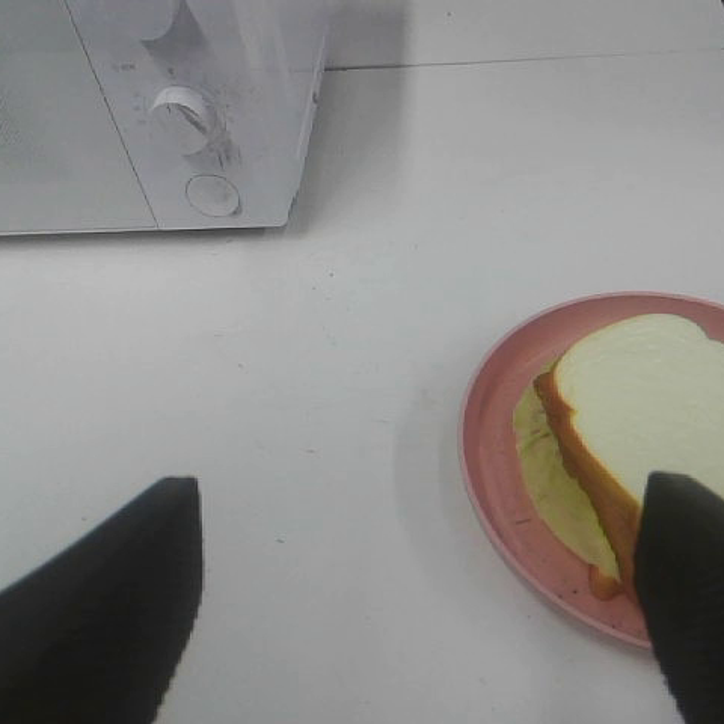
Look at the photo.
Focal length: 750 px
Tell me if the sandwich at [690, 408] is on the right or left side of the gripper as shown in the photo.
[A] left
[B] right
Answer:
B
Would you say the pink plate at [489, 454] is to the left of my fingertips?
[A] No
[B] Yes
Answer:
A
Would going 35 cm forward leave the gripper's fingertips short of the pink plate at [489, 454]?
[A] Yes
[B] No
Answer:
B
